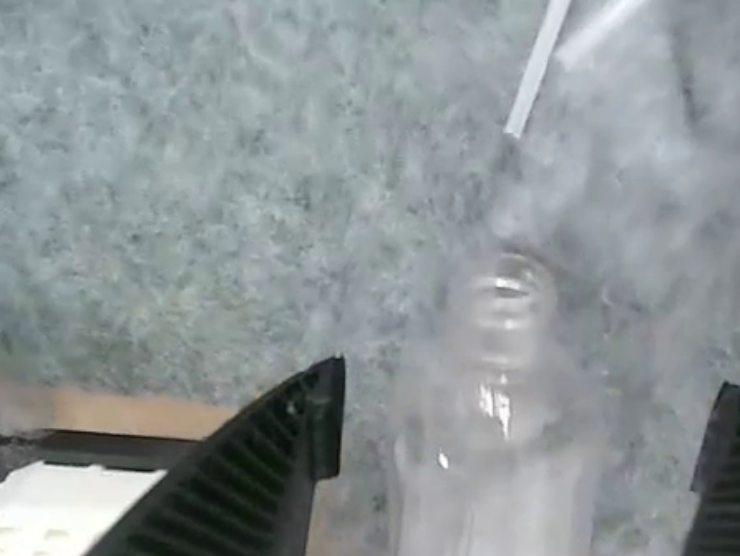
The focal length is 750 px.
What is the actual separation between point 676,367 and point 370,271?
73mm

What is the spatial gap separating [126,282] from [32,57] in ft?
0.16

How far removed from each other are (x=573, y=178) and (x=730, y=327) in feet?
0.17

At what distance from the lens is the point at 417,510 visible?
0.19 metres

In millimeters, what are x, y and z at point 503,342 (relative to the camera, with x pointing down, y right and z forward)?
(14, 30, 166)

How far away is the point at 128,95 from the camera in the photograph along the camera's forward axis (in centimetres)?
14.6

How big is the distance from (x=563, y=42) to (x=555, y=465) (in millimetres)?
100

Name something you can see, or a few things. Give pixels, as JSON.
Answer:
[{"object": "bare bottle", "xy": [485, 515]}]

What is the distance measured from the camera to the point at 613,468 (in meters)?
0.18

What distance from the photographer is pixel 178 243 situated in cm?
16.0

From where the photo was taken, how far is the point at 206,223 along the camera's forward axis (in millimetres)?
158

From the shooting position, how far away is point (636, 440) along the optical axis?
0.18 metres

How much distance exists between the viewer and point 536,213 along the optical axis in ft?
0.50

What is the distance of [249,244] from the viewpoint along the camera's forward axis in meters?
0.16

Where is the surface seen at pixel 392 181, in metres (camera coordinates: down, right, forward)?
(-0.020, 0.005, 0.154)
